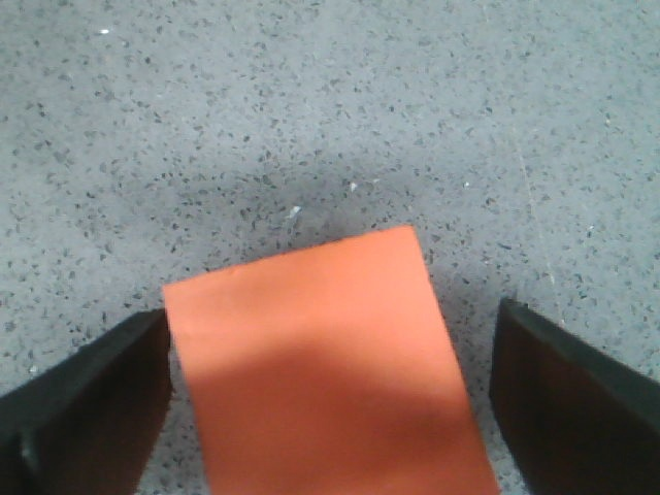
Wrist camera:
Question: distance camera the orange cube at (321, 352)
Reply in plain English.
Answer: In camera coordinates, the orange cube at (321, 352) has a depth of 4 inches.

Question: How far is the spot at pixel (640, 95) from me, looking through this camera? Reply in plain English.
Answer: The camera sees the spot at pixel (640, 95) at a depth of 9 inches.

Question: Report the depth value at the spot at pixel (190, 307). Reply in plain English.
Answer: The camera is separated from the spot at pixel (190, 307) by 4 inches.

